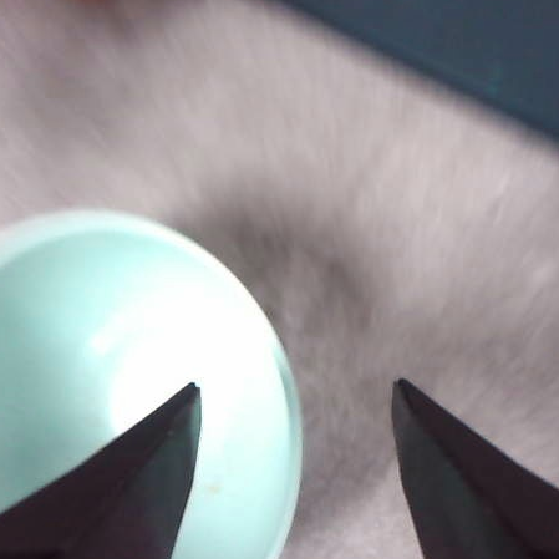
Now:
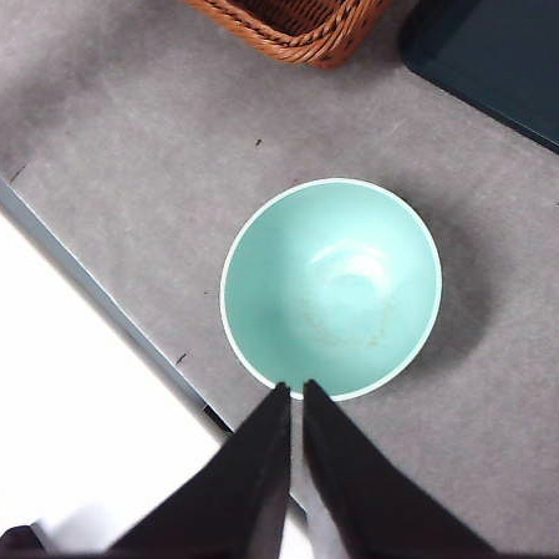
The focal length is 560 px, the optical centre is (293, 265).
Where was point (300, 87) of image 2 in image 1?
[50, 28]
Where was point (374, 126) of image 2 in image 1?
[178, 89]
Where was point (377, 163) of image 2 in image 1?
[192, 156]
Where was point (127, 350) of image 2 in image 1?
out of view
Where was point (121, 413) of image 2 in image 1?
out of view
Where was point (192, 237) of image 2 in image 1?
out of view
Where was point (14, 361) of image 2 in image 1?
out of view
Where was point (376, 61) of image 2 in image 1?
out of view
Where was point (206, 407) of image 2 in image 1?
out of view
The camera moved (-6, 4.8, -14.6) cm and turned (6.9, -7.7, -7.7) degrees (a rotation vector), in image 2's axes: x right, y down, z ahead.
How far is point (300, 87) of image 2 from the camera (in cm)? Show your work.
In image 1: (50, 28)
Lens distortion: small
Without the rotation = (50, 28) rotated by (-6.9, 7.7, 7.7) degrees = (169, 89)
Shift in x = 169 - 300 = -131 px
Pixels from centre = 169 - 293 = -124 px
Depth = (focal length * move right - pixels from centre * move ahead) / shift = (560 * (-6) - (-124) * (-14.6)) / (-131) = (-3360 - 1810.4) / (-131) = -5170.4 / (-131) = 39.5 cm
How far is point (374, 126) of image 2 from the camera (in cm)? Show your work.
In image 1: (178, 89)
Lens distortion: small
Without the rotation = (178, 89) rotated by (-6.9, 7.7, 7.7) degrees = (276, 155)
Shift in x = 276 - 374 = -98 px
Pixels from centre = 276 - 293 = -17 px
Depth = (focal length * move right - pixels from centre * move ahead) / shift = (560 * (-6) - (-17) * (-14.6)) / (-98) = (-3360 - 248.2) / (-98) = -3608.2 / (-98) = 36.8 cm
